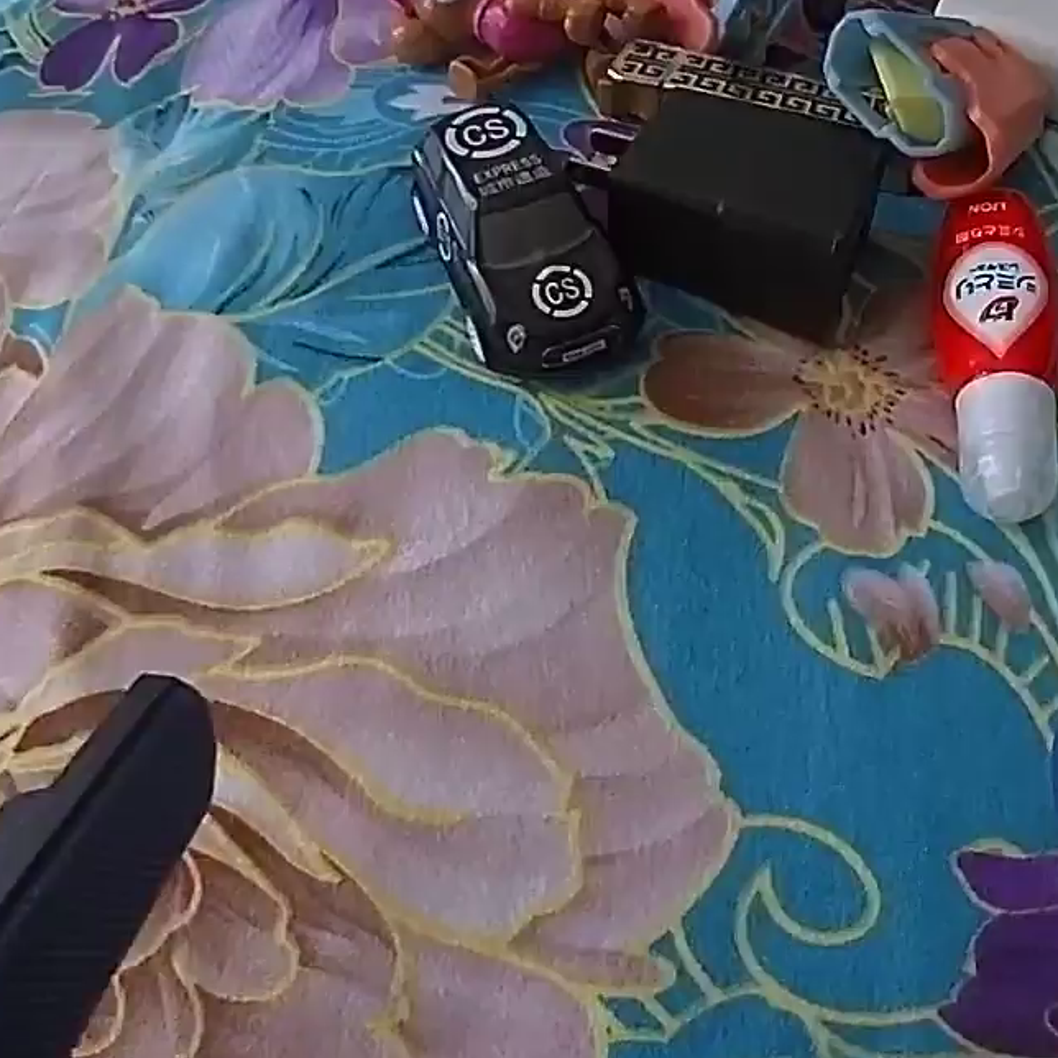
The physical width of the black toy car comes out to 0.031 meters.
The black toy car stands 0.028 meters high.
